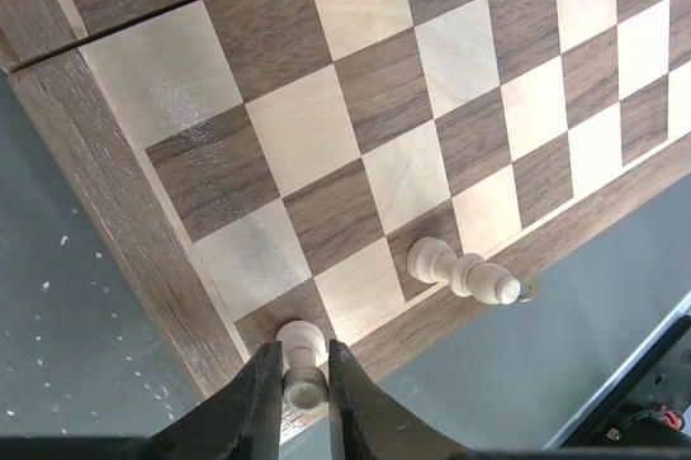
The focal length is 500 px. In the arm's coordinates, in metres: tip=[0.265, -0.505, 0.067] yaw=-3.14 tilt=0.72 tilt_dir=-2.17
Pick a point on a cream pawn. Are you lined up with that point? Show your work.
Cream pawn: at (299, 337)
Where the gripper would land if lowered straight down: (303, 354)
Gap right in the picture ≈ 0.005 m
Gap up in the picture ≈ 0.001 m
Picture right, in the arm's axes = (cos(yaw), sin(yaw)) = (cos(-3.14), sin(-3.14)) = (-1.000, -0.002)
Picture up, in the arm's axes = (-sin(yaw), cos(yaw)) = (0.002, -1.000)
Move = gap right * picture right + gap up * picture up = 0.005 * (-1.000, -0.002) + 0.001 * (0.002, -1.000) = (-0.005, -0.001) m
New position = tip + move = (0.265, -0.505) + (-0.005, -0.001) = (0.260, -0.506) m
Length of the move = sqrt((-0.005)^2 + (-0.001)^2) = 0.005 m
Lined up (within 0.02 m)? 0.005 < 0.02, so yes
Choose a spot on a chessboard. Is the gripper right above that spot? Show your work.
Chessboard: at (307, 127)
Where the gripper would land if lowered straight down: (303, 354)
Gap right in the picture ≈ 0.010 m
Gap up in the picture ≈ 0.066 m
Picture right, in the arm's axes = (cos(yaw), sin(yaw)) = (cos(-3.14), sin(-3.14)) = (-1.000, -0.002)
Picture up, in the arm's axes = (-sin(yaw), cos(yaw)) = (0.002, -1.000)
Move = gap right * picture right + gap up * picture up = 0.010 * (-1.000, -0.002) + 0.066 * (0.002, -1.000) = (-0.010, -0.066) m
New position = tip + move = (0.265, -0.505) + (-0.010, -0.066) = (0.255, -0.571) m
Length of the move = sqrt((-0.010)^2 + (-0.066)^2) = 0.067 m
Lined up (within 0.02 m)? 0.067 >= 0.02, so no
